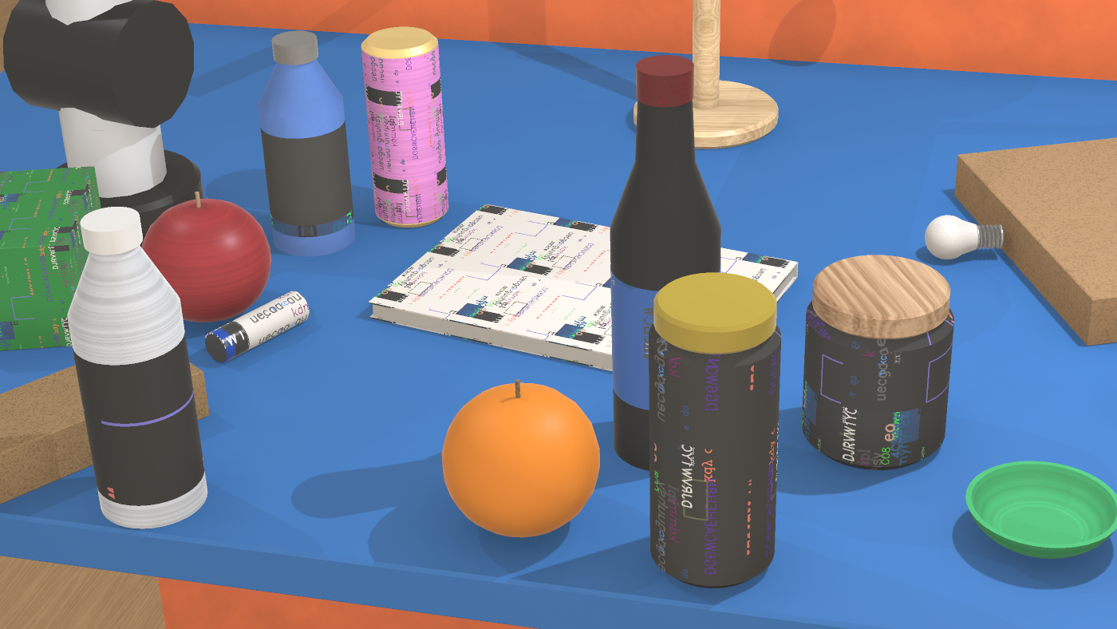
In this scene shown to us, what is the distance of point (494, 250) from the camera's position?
4.203 ft

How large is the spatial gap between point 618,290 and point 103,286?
27.1 cm

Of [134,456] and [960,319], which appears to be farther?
[960,319]

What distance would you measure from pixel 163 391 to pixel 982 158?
24.91 inches

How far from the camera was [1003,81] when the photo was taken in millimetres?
1550

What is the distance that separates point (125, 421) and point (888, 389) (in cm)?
40.8

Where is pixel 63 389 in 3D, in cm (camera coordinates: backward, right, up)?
(-109.6, -28.7, -4.4)

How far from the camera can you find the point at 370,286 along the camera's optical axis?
1.266 metres

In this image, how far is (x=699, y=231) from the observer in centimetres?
99.5

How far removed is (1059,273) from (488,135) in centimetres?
48.6

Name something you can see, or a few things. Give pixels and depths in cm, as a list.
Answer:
- bottle (135,378): 98.1 cm

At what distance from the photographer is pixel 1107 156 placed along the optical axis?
133.3cm

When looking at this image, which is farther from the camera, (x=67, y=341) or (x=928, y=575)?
(x=67, y=341)

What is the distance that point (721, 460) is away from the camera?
919 millimetres

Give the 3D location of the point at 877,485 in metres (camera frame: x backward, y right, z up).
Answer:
(-1.040, 0.176, -0.094)

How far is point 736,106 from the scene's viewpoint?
148.5 cm

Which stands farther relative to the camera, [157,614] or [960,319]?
[157,614]

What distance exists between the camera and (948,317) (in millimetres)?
1035
